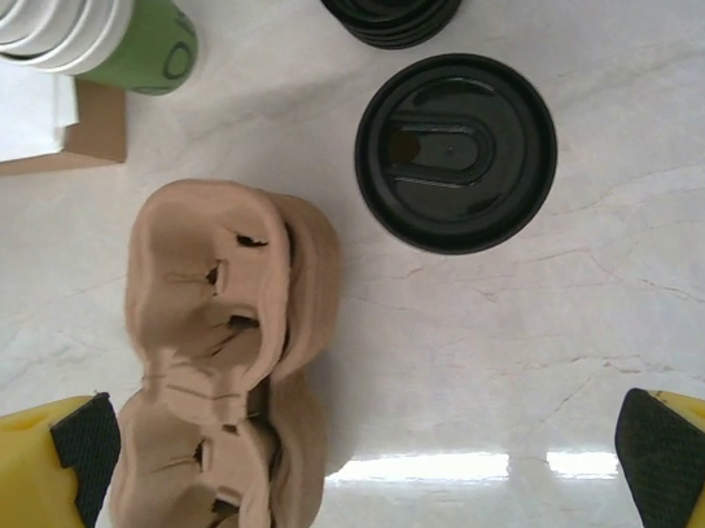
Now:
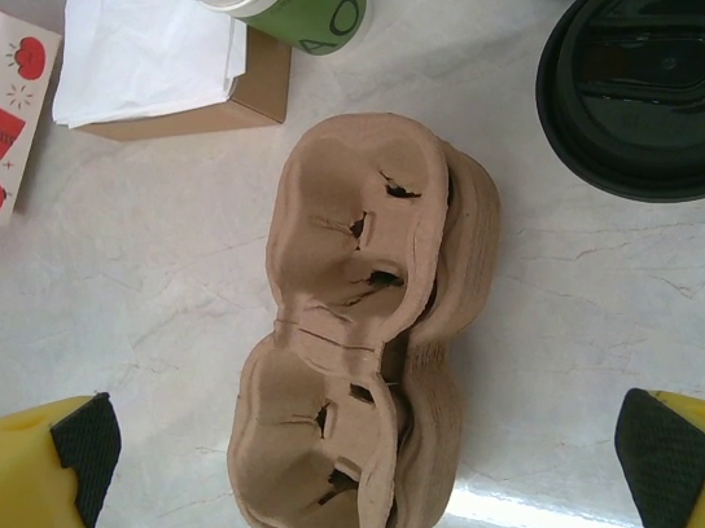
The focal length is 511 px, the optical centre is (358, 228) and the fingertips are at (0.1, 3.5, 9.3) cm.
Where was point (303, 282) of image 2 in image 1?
[166, 337]
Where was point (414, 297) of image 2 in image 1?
[269, 349]
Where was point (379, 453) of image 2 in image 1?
[253, 488]
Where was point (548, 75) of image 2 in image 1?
[363, 150]
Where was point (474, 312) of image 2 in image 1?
[325, 341]
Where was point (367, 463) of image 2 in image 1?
[245, 495]
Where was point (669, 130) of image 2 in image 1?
[452, 205]
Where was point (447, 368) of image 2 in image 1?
[308, 389]
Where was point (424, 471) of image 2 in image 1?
[295, 489]
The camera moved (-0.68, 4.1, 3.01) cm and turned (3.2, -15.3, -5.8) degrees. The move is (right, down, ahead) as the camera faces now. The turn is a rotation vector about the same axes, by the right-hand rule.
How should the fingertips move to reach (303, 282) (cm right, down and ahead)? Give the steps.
Match in image 1: (166, 337)
Lens distortion: small
With the camera's turn undone = (166, 337) rotated by (-3.2, 15.3, 5.8) degrees = (298, 347)
Parallax in y = 347 - 282 = 65 px
Pixels from centre = 347 - 228 = 119 px
Depth = (focal length × move down - pixels from centre × move ahead) / parallax = (511 × 4.1 - 119 × 3.01) / 65 = (2095.1 - 358.19) / 65 = 1736.91 / 65 = 26.7 cm
Right of the camera = (x - centre x) × depth / focal length = (303 - 358) × 26.7 / 511 = -2.9 cm
Down from the camera = (y - centre y) × depth / focal length = (282 - 228) × 26.7 / 511 = 2.8 cm
From the fingertips = (right, down, depth) - fingertips = (-2.9, 2.8, 26.7) - (0.1, 3.5, 9.3) = (-3.0, -0.7, 17.4) cm
Between the fingers? no
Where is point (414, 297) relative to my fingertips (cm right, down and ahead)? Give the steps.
Match in image 1: (269, 349)
Lens distortion: small
With the camera's turn undone = (269, 349) rotated by (-3.2, 15.3, 5.8) degrees = (393, 375)
Parallax in y = 375 - 297 = 78 px
Pixels from centre = 375 - 228 = 147 px
Depth = (focal length × move down - pixels from centre × move ahead) / parallax = (511 × 4.1 - 147 × 3.01) / 78 = (2095.1 - 442.47) / 78 = 1652.63 / 78 = 21.2 cm
Right of the camera = (x - centre x) × depth / focal length = (414 - 358) × 21.2 / 511 = 2.3 cm
Down from the camera = (y - centre y) × depth / focal length = (297 - 228) × 21.2 / 511 = 2.9 cm
From the fingertips = (right, down, depth) - fingertips = (2.3, 2.9, 21.2) - (0.1, 3.5, 9.3) = (2.2, -0.6, 11.9) cm
Between the fingers? no
